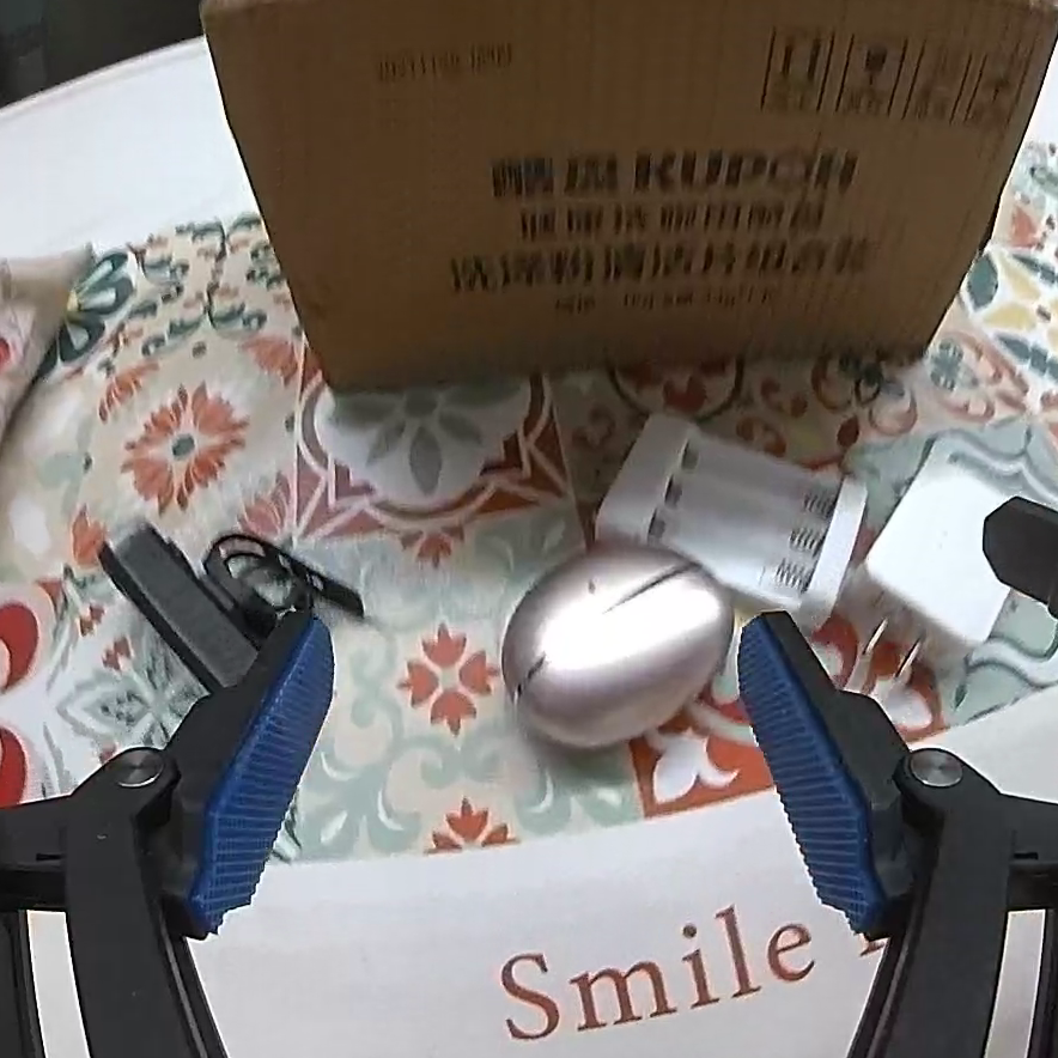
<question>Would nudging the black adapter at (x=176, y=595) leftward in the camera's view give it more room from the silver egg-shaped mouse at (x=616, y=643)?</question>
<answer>yes</answer>
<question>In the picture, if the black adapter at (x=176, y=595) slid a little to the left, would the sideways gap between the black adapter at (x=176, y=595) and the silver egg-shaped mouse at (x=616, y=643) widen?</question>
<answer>yes</answer>
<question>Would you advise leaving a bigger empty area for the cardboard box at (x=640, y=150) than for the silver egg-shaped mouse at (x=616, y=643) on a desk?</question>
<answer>yes</answer>
